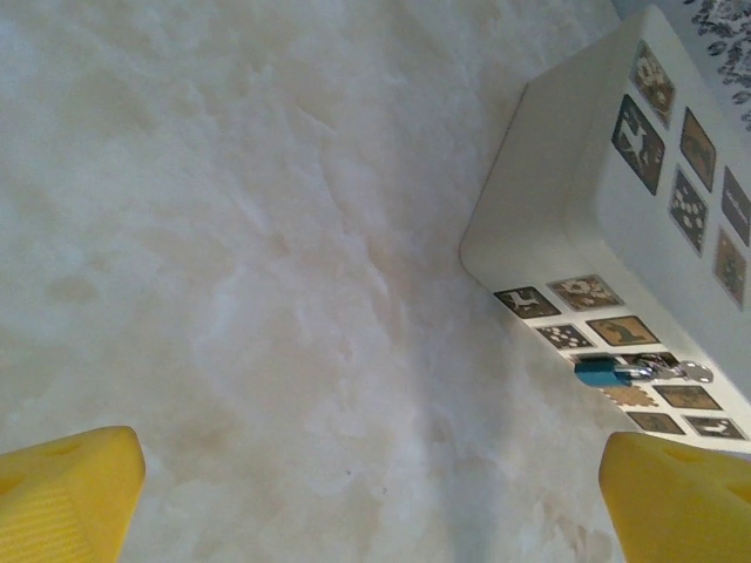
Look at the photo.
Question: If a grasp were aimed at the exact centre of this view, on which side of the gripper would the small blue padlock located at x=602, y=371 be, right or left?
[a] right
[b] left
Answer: [a] right

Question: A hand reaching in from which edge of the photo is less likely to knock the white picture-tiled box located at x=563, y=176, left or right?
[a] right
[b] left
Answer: [b] left

